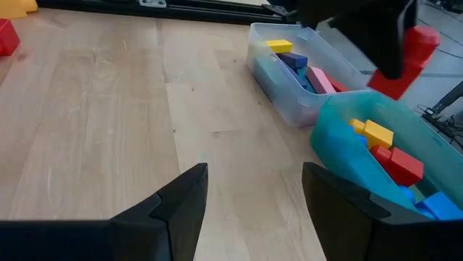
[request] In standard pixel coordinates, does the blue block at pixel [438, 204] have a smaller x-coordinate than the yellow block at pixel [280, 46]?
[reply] no
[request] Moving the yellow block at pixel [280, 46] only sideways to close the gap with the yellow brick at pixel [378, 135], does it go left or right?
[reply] right
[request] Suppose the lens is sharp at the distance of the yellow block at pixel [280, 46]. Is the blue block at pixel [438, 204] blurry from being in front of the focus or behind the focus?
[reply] in front of the focus
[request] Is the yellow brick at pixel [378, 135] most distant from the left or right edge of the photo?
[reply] left
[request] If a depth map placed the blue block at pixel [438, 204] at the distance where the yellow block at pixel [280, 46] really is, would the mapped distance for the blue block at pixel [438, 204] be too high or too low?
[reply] too high
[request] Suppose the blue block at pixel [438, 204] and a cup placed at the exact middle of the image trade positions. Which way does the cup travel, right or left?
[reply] right
